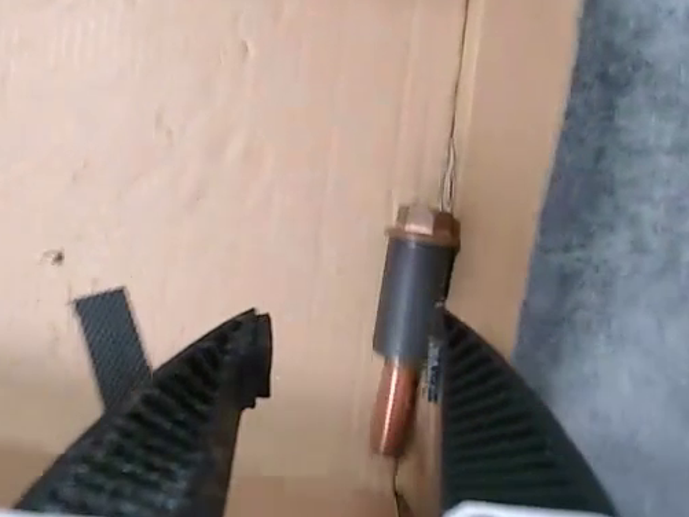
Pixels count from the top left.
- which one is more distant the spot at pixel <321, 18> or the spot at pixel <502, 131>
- Depth comparison of the spot at pixel <321, 18> and the spot at pixel <502, 131>: the farther is the spot at pixel <321, 18>.
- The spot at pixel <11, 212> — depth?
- The spot at pixel <11, 212> sits 7.1 in from the camera.
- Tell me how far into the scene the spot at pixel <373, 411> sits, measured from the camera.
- The depth of the spot at pixel <373, 411> is 7.3 in.
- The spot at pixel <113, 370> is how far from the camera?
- Seen from the camera, the spot at pixel <113, 370> lies at a depth of 7.3 in.
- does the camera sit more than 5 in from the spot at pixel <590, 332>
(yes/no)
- yes
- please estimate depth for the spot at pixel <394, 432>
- The camera is separated from the spot at pixel <394, 432> by 6.9 in.
